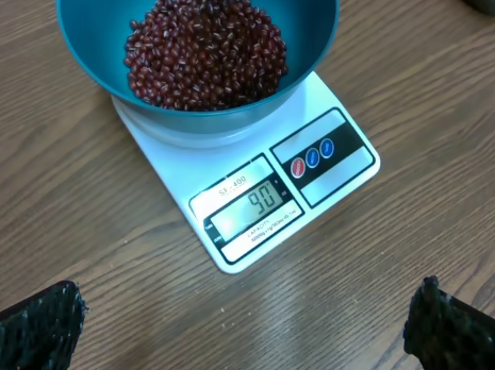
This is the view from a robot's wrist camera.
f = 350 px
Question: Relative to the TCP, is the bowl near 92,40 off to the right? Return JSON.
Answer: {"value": false}

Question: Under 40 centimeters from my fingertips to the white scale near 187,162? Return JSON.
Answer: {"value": true}

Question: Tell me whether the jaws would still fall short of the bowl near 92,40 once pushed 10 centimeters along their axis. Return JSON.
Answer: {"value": true}

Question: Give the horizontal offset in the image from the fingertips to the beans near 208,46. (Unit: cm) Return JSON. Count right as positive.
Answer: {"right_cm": -3.1}

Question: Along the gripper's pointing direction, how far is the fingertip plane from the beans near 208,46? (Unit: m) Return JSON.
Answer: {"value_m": 0.199}

